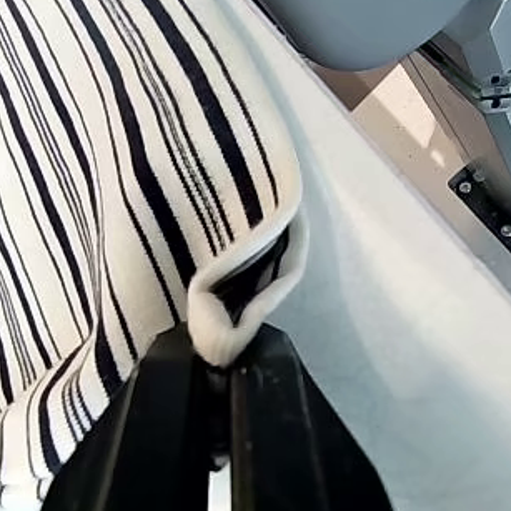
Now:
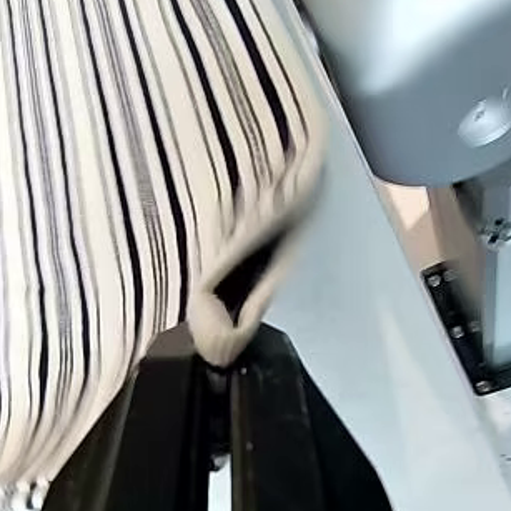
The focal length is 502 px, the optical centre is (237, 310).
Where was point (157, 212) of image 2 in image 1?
[63, 170]
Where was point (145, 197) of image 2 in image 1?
[51, 160]
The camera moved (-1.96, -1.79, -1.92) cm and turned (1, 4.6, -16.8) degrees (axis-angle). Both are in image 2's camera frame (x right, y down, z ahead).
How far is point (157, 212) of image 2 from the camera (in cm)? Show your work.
Same point in image 1: (63, 170)
Lens distortion: small
With the camera's turn undone = (63, 170) rotated by (-1, -4.6, 16.8) degrees = (67, 124)
Disparity in x = 67 - 157 = -90 px
Pixels from centre = 67 - 237 = -170 px
Depth = (focal length × move right - pixels from centre × move ahead) / disparity = (502 × (-1.96) - (-170) × (-1.92)) / (-90) = (-983.92 - 326.4) / (-90) = -1310.32 / (-90) = 14.6 cm
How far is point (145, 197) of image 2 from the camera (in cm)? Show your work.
Same point in image 1: (51, 160)
Lens distortion: small
With the camera's turn undone = (51, 160) rotated by (-1, -4.6, 16.8) degrees = (58, 111)
Disparity in x = 58 - 145 = -87 px
Pixels from centre = 58 - 237 = -179 px
Depth = (focal length × move right - pixels from centre × move ahead) / disparity = (502 × (-1.96) - (-179) × (-1.92)) / (-87) = (-983.92 - 343.68) / (-87) = -1327.6 / (-87) = 15.3 cm
